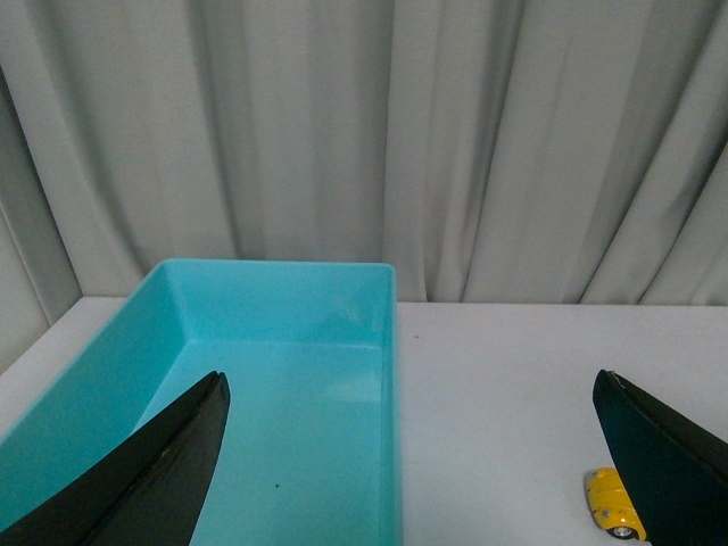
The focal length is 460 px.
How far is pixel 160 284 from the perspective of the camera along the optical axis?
45.9 centimetres

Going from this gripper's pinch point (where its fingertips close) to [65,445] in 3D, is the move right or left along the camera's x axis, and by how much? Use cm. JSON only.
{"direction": "left", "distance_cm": 22.1}

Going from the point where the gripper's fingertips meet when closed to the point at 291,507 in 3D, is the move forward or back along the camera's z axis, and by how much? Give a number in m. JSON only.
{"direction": "forward", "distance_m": 0.240}

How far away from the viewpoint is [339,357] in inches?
19.18

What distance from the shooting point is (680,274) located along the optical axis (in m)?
0.544

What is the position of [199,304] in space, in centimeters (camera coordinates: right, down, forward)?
(-17.6, 2.7, 48.8)

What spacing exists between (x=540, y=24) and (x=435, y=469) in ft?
1.282

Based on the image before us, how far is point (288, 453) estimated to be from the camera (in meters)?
0.383

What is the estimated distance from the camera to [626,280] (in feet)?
1.832

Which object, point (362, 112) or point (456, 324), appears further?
point (456, 324)

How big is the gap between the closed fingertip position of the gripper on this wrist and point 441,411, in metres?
0.350

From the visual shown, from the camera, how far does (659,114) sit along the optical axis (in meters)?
0.454

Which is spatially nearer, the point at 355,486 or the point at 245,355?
the point at 355,486

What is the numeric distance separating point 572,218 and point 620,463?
46.0 cm

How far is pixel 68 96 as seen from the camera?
44.5 centimetres

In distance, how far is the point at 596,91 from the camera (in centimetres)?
42.2

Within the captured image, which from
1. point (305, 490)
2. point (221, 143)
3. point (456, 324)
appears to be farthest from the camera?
point (456, 324)

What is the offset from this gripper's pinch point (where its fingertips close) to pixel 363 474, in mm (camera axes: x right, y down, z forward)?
(-9, 136, 264)

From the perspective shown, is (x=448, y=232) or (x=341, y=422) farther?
(x=448, y=232)

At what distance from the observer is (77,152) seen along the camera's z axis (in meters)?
0.470

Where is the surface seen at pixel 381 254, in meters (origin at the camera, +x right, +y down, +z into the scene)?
(0.022, -0.030, 0.544)

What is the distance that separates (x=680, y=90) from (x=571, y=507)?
39.9cm

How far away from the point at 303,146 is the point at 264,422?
272mm

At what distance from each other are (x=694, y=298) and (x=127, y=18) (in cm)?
70.3

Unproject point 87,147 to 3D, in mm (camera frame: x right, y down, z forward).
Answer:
(-291, -139, 473)

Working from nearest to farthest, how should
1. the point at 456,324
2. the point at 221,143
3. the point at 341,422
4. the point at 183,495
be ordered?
the point at 183,495, the point at 341,422, the point at 221,143, the point at 456,324

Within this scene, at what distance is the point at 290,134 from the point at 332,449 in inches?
11.88
